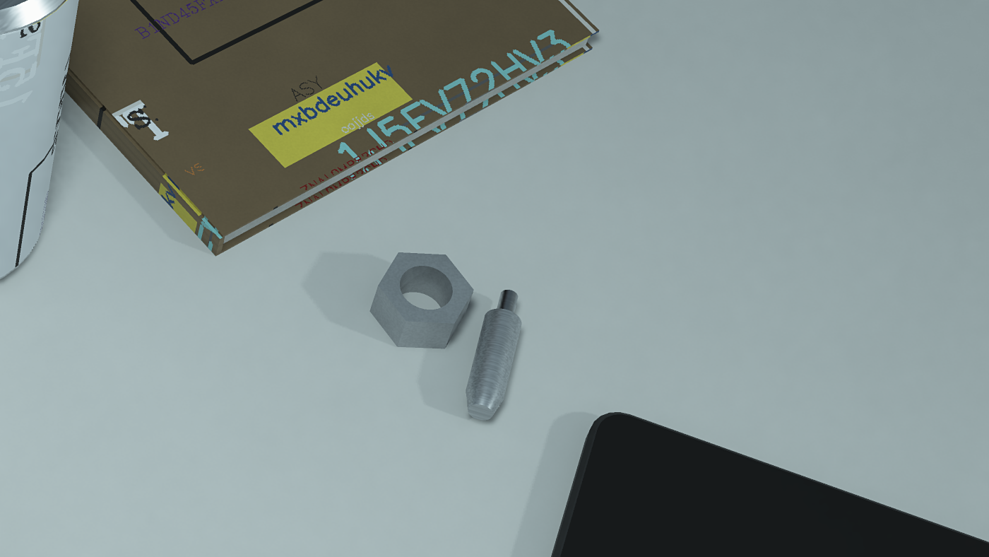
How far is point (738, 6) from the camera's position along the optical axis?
931 mm

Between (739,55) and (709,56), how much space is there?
11mm

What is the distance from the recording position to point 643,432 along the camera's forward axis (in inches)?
31.57

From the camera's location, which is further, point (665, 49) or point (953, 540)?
point (665, 49)

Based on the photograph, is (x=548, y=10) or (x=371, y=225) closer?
(x=371, y=225)

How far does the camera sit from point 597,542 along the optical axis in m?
0.775

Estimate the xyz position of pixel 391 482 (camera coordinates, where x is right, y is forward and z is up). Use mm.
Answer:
(-30, 781, -59)

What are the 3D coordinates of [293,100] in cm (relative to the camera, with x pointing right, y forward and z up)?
(-6.3, 84.6, 5.6)

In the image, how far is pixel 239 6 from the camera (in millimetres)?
864

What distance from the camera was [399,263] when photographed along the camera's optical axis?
812mm

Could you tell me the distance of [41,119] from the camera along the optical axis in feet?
2.424

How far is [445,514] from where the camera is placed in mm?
778

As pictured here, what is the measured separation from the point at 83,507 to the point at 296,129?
151mm

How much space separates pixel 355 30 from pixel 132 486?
186 mm

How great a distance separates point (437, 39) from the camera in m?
0.876

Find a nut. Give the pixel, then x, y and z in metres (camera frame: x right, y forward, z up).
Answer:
(429, 283), at (-0.020, 0.820, -0.001)

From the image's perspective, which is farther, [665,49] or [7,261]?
[665,49]

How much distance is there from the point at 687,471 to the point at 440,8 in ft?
0.610
